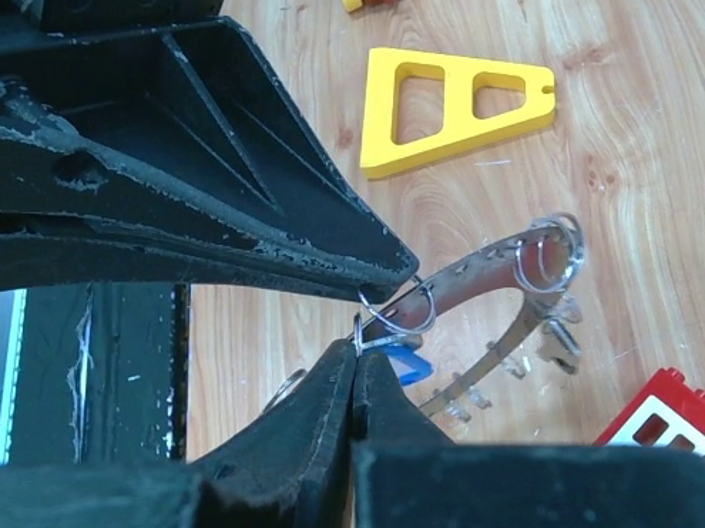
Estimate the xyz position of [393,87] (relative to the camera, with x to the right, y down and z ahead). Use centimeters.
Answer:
(2.9, -12.0, 42.1)

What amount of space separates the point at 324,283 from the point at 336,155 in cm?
29.1

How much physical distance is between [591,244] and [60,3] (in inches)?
12.17

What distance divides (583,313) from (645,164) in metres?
0.10

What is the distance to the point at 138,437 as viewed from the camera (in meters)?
0.39

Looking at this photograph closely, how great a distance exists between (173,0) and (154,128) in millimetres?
29

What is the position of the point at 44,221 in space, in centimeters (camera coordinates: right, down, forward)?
(-6.0, -0.8, 12.2)

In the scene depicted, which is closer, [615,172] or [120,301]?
[615,172]

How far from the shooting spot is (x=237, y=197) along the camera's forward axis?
139mm

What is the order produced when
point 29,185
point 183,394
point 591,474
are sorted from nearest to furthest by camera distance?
1. point 591,474
2. point 29,185
3. point 183,394

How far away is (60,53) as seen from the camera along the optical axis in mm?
121

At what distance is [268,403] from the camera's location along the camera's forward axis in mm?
367

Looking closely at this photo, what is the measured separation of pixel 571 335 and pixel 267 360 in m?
0.18

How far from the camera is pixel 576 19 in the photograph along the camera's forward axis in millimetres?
415

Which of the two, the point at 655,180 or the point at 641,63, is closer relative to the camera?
the point at 655,180

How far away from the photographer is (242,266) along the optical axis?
5.51 inches

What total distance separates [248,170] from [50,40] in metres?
0.05

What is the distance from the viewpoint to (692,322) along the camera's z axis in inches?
12.76

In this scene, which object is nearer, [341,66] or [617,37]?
[617,37]

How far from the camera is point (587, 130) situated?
0.38m

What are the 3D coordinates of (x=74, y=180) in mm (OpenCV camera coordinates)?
(-51, -15, 116)

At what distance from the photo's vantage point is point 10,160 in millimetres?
106

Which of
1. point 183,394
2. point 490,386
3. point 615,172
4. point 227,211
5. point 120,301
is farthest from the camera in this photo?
point 120,301
